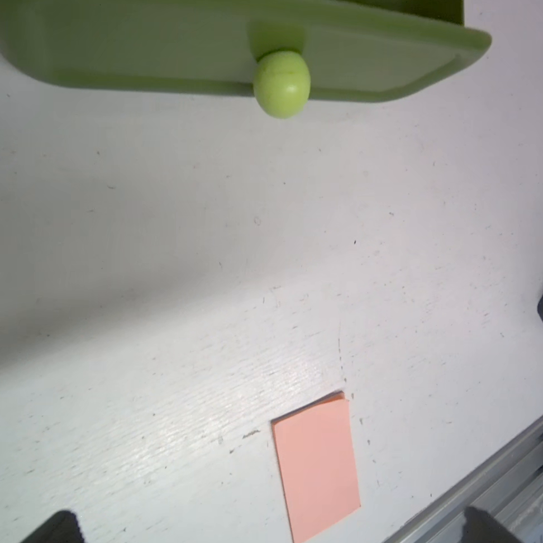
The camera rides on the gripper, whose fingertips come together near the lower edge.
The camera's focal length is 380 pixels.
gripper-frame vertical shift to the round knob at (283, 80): 10 cm up
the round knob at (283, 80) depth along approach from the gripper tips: 11 cm
